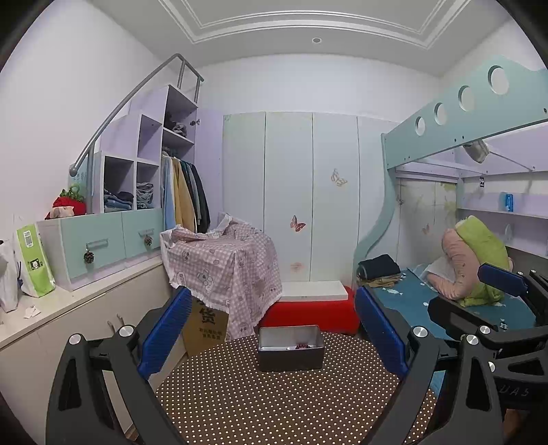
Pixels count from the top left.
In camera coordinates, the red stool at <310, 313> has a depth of 1468 millimeters.
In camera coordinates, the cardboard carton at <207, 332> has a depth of 1150 millimeters.
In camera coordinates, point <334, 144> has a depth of 1657 millimeters.
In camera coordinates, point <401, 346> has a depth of 65 millimeters.
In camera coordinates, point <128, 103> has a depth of 1157 millimeters.
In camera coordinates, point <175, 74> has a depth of 1668 millimeters.
